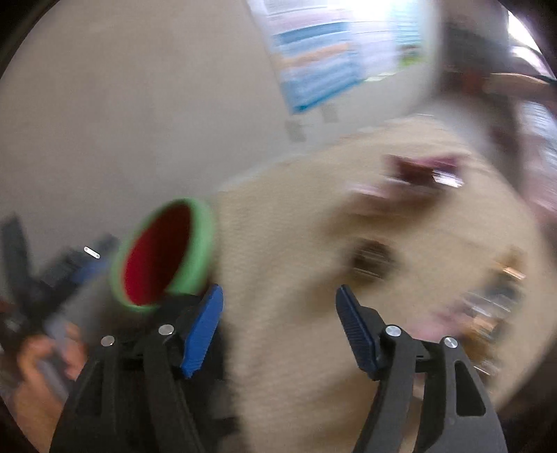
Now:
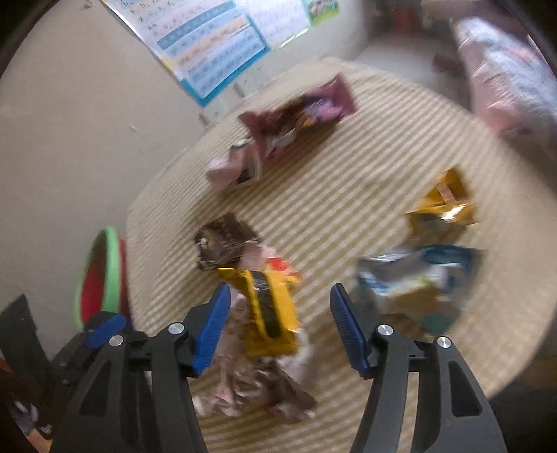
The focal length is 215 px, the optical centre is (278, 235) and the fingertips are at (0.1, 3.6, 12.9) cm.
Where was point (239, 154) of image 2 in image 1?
[391, 190]
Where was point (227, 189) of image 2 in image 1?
[366, 213]
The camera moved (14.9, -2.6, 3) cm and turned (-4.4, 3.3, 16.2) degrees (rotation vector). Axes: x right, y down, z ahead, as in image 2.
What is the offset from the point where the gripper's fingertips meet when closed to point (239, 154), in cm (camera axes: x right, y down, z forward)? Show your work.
In image 1: (391, 190)
Lens distortion: too large to triangulate
Depth by eye ≈ 21.4 cm
Right of the camera ≈ -4.1 cm
Down from the camera ≈ -8.7 cm
From the fingertips = (right, down, depth) - fingertips = (-4.1, -8.7, 21.4) - (0.1, 3.6, 12.9) = (-4.2, -12.3, 8.5) cm
If I closed now, would that point be between the fingertips? no
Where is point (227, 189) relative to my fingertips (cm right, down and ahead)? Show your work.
In image 1: (366, 213)
Lens distortion: too large to triangulate
Depth by eye ≈ 24.2 cm
Right of the camera ≈ -6.0 cm
Down from the camera ≈ -5.4 cm
From the fingertips = (right, down, depth) - fingertips = (-6.0, -5.4, 24.2) - (0.1, 3.6, 12.9) = (-6.1, -9.0, 11.3) cm
If I closed now, would that point be between the fingertips? no
